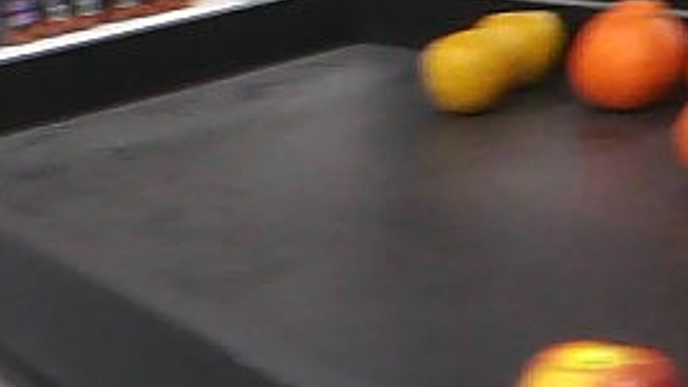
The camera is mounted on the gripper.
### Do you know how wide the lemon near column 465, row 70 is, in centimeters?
7.3

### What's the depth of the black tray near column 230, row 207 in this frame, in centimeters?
96.2

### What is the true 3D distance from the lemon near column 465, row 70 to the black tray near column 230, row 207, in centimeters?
24.1

